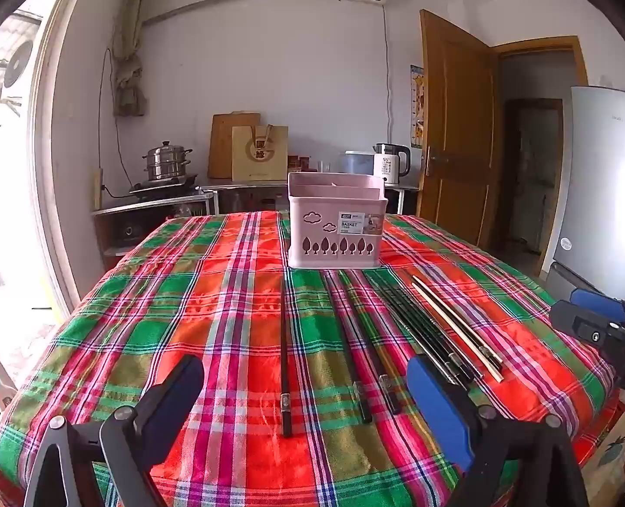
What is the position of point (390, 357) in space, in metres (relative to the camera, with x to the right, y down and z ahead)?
(0.074, 0.096, 0.229)

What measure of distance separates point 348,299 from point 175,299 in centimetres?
22.2

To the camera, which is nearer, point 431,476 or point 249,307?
point 431,476

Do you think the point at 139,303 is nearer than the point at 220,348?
No

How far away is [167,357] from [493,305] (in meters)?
0.415

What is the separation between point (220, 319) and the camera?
27.5 cm

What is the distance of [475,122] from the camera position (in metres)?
1.391

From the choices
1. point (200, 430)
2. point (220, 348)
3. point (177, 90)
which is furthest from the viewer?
point (177, 90)

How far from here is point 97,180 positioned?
3.546 feet

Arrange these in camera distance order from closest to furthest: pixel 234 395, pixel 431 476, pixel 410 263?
pixel 431 476, pixel 234 395, pixel 410 263

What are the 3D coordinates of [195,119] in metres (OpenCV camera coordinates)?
(-0.761, -0.912, 1.490)

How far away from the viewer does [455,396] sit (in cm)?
6.9

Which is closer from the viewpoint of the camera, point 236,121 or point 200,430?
point 200,430

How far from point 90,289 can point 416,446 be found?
63.26 inches

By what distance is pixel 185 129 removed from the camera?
1.498 m

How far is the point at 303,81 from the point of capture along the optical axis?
5.017ft

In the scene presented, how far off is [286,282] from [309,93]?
5.404ft

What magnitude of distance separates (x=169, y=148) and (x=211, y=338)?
140.8 centimetres

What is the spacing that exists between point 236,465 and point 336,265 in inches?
12.72

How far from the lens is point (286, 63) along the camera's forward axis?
146.2cm

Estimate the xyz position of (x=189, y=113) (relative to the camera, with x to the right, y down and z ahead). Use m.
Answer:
(-0.799, -0.957, 1.465)

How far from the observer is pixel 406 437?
14.8 cm

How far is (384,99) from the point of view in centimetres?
164.5
